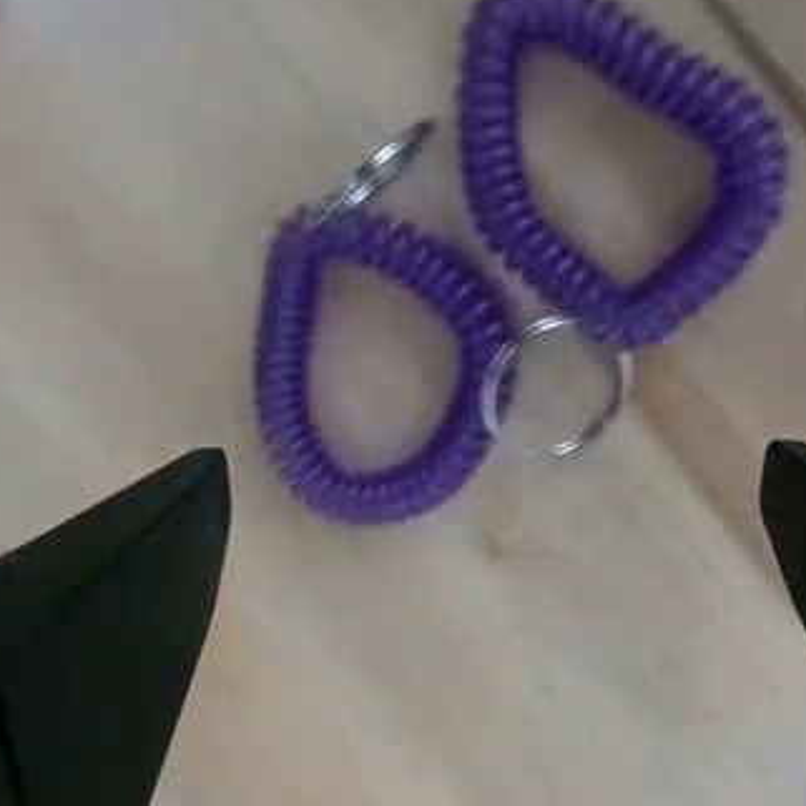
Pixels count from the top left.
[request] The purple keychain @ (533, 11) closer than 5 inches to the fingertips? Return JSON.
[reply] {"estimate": true}
